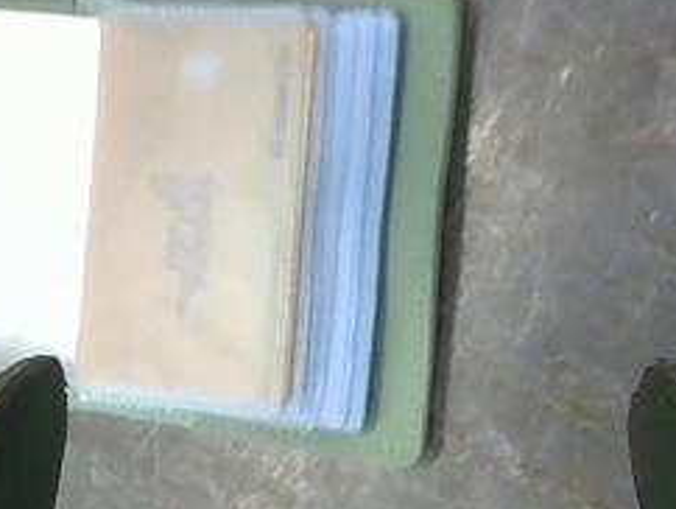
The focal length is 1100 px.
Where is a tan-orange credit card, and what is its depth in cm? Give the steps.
Location: (205, 96)
Endpoints: (181, 394), (209, 15)
Size in the image = √((209 − 181)² + (394 − 15)²) = 380 px
Real size ≈ 8.7 cm
Distance from the camera = focal length × real size / size in the image = 1100 × 8.7 / 380 = 25.2 cm
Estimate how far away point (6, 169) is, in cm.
26.9
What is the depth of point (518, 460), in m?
0.235
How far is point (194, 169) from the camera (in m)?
0.251
